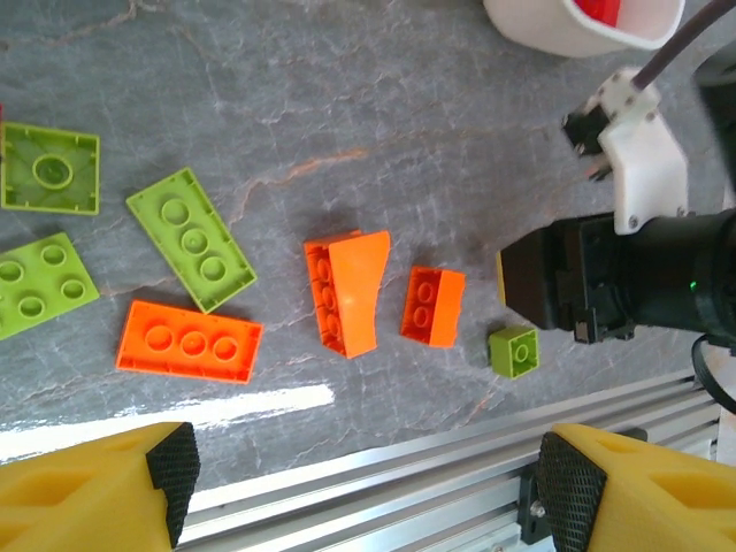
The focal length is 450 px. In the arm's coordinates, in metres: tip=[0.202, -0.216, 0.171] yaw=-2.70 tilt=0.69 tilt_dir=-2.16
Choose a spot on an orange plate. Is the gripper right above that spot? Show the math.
Orange plate: at (186, 340)
Spot straight below the gripper: (191, 321)
Error right in the picture ≈ -0.002 m
Error up in the picture ≈ -0.009 m
Picture right, in the arm's axes = (cos(yaw), sin(yaw)) = (cos(-2.70), sin(-2.70)) = (-0.904, -0.427)
Picture up, in the arm's axes = (-sin(yaw), cos(yaw)) = (0.427, -0.904)
Move = error right · picture right + error up · picture up = -0.002 · (-0.904, -0.427) + (-0.009) · (0.427, -0.904) = (-0.002, 0.009) m
Target = tip + move = (0.202, -0.216) + (-0.002, 0.009) = (0.200, -0.207) m
Distance to move = √((-0.002)² + 0.009²) = 0.009 m
Lined up (within 0.02 m)? 0.009 < 0.02, so yes
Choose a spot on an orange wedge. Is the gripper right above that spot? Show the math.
Orange wedge: at (351, 291)
Spot straight below the gripper: (191, 321)
Error right in the picture ≈ 0.078 m
Error up in the picture ≈ 0.010 m
Picture right, in the arm's axes = (cos(yaw), sin(yaw)) = (cos(-2.70), sin(-2.70)) = (-0.904, -0.427)
Picture up, in the arm's axes = (-sin(yaw), cos(yaw)) = (0.427, -0.904)
Move = error right · picture right + error up · picture up = 0.078 · (-0.904, -0.427) + 0.010 · (0.427, -0.904) = (-0.066, -0.042) m
Target = tip + move = (0.202, -0.216) + (-0.066, -0.042) = (0.136, -0.258) m
Distance to move = √((-0.066)² + (-0.042)²) = 0.078 m
Lined up (within 0.02 m)? 0.078 ≥ 0.02, so no
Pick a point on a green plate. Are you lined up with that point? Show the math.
Green plate: at (190, 238)
Spot straight below the gripper: (191, 321)
Error right in the picture ≈ 0.003 m
Error up in the picture ≈ 0.041 m
Picture right, in the arm's axes = (cos(yaw), sin(yaw)) = (cos(-2.70), sin(-2.70)) = (-0.904, -0.427)
Picture up, in the arm's axes = (-sin(yaw), cos(yaw)) = (0.427, -0.904)
Move = error right · picture right + error up · picture up = 0.003 · (-0.904, -0.427) + 0.041 · (0.427, -0.904) = (0.015, -0.038) m
Target = tip + move = (0.202, -0.216) + (0.015, -0.038) = (0.217, -0.254) m
Distance to move = √(0.015² + (-0.038)²) = 0.041 m
Lined up (within 0.02 m)? 0.041 ≥ 0.02, so no
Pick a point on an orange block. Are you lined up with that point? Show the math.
Orange block: at (434, 304)
Spot straight below the gripper: (191, 321)
Error right in the picture ≈ 0.139 m
Error up in the picture ≈ -0.005 m (measured in the arm's xy plane; from this camera angle, the point appears above the landing spot)
Picture right, in the arm's axes = (cos(yaw), sin(yaw)) = (cos(-2.70), sin(-2.70)) = (-0.904, -0.427)
Picture up, in the arm's axes = (-sin(yaw), cos(yaw)) = (0.427, -0.904)
Move = error right · picture right + error up · picture up = 0.139 · (-0.904, -0.427) + (-0.005) · (0.427, -0.904) = (-0.128, -0.055) m
Target = tip + move = (0.202, -0.216) + (-0.128, -0.055) = (0.074, -0.271) m
Distance to move = √((-0.128)² + (-0.055)²) = 0.139 m
Lined up (within 0.02 m)? 0.139 ≥ 0.02, so no
